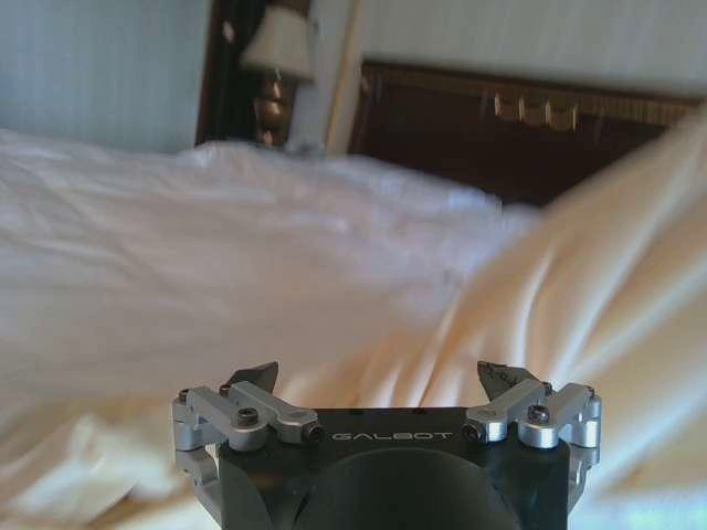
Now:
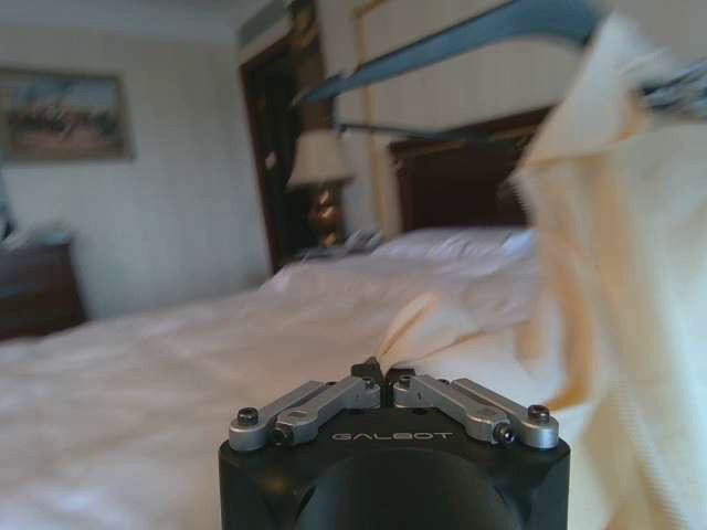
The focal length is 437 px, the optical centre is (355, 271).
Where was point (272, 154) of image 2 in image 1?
[229, 25]
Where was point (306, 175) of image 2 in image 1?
[265, 54]
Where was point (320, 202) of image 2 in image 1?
[272, 93]
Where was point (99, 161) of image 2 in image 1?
out of view
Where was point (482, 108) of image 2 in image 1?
[471, 54]
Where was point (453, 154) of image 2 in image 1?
[426, 91]
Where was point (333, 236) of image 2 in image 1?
[270, 136]
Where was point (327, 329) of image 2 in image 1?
[240, 214]
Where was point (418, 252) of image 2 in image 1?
[358, 178]
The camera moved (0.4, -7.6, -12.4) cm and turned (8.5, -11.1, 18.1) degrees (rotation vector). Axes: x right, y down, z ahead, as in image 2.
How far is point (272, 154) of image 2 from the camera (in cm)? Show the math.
Same point in image 1: (229, 25)
Lens distortion: small
Without the rotation = (229, 25) rotated by (-8.5, 11.1, -18.1) degrees = (268, 145)
Disparity in y = 145 - 154 = -9 px, too small to triangulate
Estimated depth ≈ 384.1 cm
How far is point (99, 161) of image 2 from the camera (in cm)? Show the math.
Same point in image 1: out of view, so can't triangulate
Estimated depth ≈ 312.7 cm
